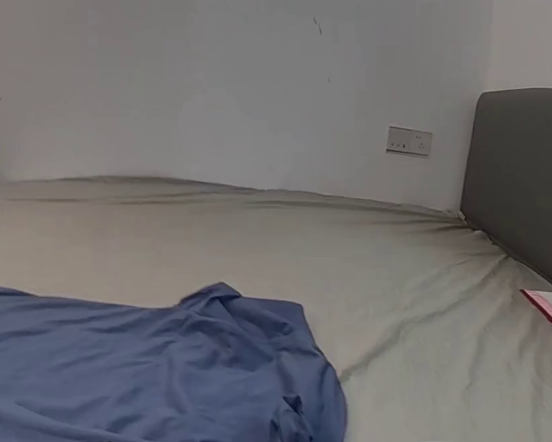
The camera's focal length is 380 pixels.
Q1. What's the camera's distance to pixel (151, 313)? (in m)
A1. The depth is 0.525 m.

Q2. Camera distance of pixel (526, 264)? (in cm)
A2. It's roughly 91.3 cm from the lens.

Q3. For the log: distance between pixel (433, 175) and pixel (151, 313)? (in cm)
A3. Around 124.2 cm.

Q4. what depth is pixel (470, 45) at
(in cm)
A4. That's 127.5 cm.

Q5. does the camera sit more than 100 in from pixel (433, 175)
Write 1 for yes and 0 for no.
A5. 0

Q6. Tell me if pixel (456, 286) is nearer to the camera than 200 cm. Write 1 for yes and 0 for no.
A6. 1

